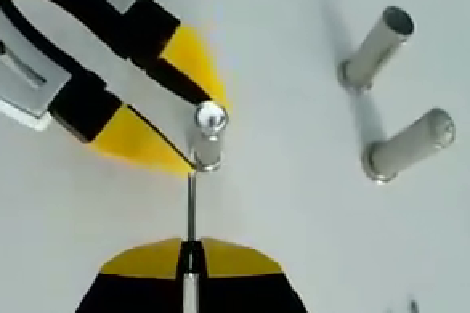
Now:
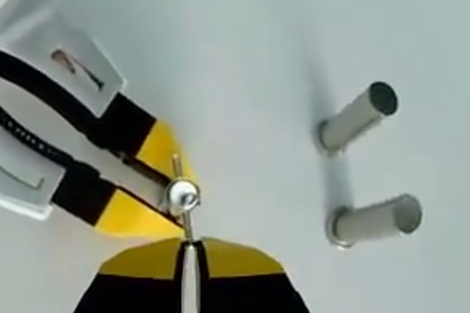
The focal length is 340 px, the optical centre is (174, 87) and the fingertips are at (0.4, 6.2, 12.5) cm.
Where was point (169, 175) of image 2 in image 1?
[198, 85]
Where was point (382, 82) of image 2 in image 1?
[395, 7]
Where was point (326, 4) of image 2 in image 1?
out of view
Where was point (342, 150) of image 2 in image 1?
[367, 85]
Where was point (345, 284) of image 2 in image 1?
[385, 223]
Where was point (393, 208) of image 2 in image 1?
[426, 120]
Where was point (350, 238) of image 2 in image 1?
[387, 169]
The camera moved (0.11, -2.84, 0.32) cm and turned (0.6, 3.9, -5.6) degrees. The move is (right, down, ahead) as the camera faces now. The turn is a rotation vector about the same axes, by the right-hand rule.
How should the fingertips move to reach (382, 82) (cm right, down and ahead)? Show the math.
Same point in image 1: (395, 7)
Lens distortion: too large to triangulate
Depth ≈ 15.1 cm
Right of the camera ≈ 10.7 cm
Down from the camera ≈ -0.3 cm
From the fingertips = (right, down, depth) - fingertips = (10.7, -0.3, 15.1) - (0.4, 6.2, 12.5) = (10.3, -6.5, 2.6) cm
Between the fingers? no
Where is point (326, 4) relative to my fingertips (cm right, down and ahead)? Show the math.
Same point in image 1: out of view, so can't triangulate
Depth ≈ 25.6 cm
Right of the camera ≈ 12.6 cm
Down from the camera ≈ -6.9 cm
From the fingertips = (right, down, depth) - fingertips = (12.6, -6.9, 25.6) - (0.4, 6.2, 12.5) = (12.2, -13.1, 13.1) cm
Between the fingers? no
